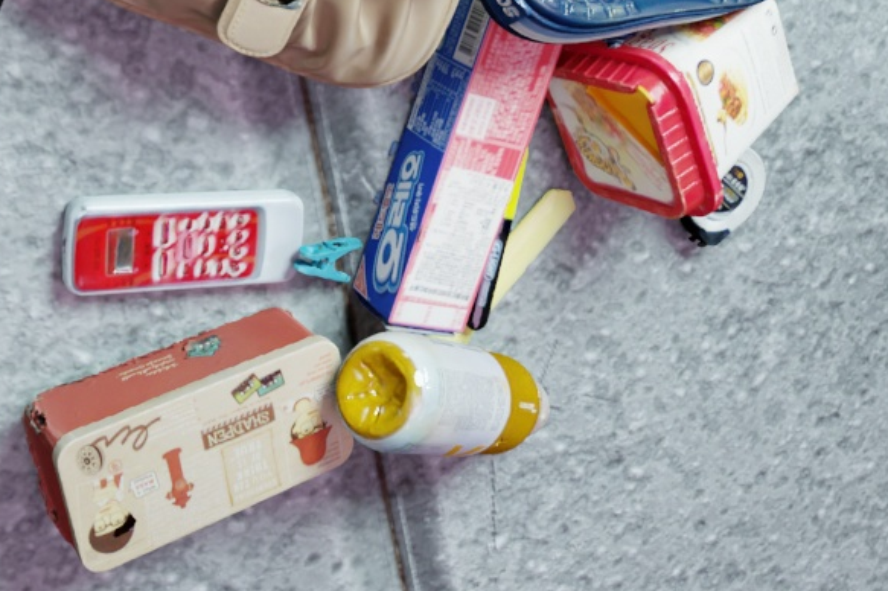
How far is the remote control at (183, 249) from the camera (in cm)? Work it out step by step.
Edges: (62, 246), (302, 236)
True size across the view ≈ 13.5 cm
Size in pixels = √((302 - 62)² + (246 - 236)²) = 240 px
Focal length ≈ 1400 px
Depth = focal length × true size / size in pixels = 1400 × 13.5 / 240 = 78.8 cm
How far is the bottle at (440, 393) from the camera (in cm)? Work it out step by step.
Edges: (334, 386), (548, 402)
True size across the view ≈ 12.9 cm
Size in pixels = √((548 - 334)² + (402 - 386)²) = 215 px
Depth = focal length × true size / size in pixels = 1400 × 12.9 / 215 = 84.0 cm
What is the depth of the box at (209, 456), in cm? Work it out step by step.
Edges: (36, 471), (341, 358)
True size across the view ≈ 18.5 cm
Size in pixels = √((341 - 36)² + (471 - 358)²) = 325 px
Depth = focal length × true size / size in pixels = 1400 × 18.5 / 325 = 79.7 cm
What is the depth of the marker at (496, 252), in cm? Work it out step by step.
Edges: (530, 152), (475, 331)
True size across the view ≈ 11.7 cm
Size in pixels = √((530 - 475)² + (331 - 152)²) = 187 px
Depth = focal length × true size / size in pixels = 1400 × 11.7 / 187 = 87.6 cm
